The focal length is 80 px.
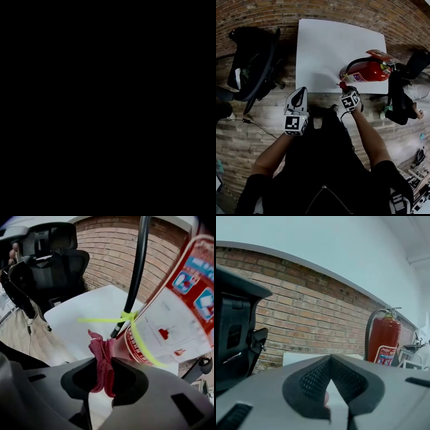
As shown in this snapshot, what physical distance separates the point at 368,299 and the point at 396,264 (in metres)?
0.907

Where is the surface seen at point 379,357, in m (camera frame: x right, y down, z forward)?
(0.216, 0.140, 0.281)

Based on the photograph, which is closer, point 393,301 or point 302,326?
point 302,326

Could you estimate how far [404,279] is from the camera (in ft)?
3.312

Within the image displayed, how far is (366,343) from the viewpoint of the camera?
11.06 inches

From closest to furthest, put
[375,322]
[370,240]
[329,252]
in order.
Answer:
1. [375,322]
2. [329,252]
3. [370,240]

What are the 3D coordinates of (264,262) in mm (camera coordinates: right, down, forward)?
(-457, -441, 472)

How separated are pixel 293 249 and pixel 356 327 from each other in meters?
0.906

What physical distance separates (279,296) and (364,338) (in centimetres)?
99.3

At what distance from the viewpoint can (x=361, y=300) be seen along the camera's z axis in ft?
2.794

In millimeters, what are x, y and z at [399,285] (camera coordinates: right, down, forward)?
(1176, -551, 925)

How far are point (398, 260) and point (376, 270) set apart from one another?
2.910 ft

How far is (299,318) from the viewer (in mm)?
652

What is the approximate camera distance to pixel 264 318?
55.8cm

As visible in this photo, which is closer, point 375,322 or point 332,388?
point 375,322

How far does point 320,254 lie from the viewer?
472 mm

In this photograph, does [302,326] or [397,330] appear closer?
[397,330]

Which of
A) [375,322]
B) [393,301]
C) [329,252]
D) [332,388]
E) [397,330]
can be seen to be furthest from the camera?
[393,301]

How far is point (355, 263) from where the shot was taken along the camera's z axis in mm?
583

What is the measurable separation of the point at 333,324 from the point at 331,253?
591 millimetres

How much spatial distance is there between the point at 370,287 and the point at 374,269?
0.703ft

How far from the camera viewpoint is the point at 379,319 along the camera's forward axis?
0.305m

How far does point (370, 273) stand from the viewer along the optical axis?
66.0 cm
